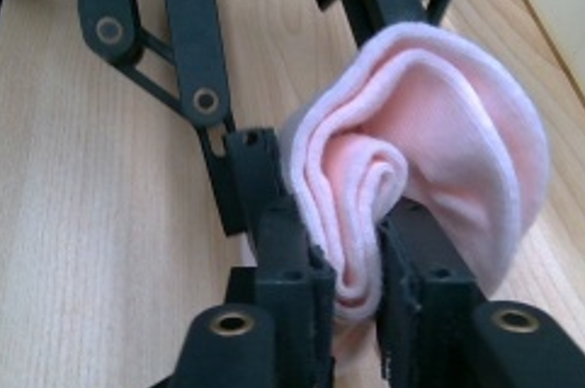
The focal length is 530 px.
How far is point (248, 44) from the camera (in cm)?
22.8
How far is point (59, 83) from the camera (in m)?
0.205
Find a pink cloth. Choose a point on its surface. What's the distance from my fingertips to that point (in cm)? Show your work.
Where the fingertips would meet: pixel (336, 231), depth ≈ 11.2 cm
Pink cloth: pixel (418, 132), depth ≈ 8.2 cm
Forward = object depth - fingertip depth = 8.2 - 11.2 = -3.0 cm
Right of the fingertips ≈ 1.0 cm
Down from the fingertips ≈ -1.7 cm
Distance = sqrt(forward^2 + right^2 + down^2) = sqrt((-3.0)^2 + 1.0^2 + (-1.7)^2) = 3.6 cm
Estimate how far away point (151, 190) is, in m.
0.182
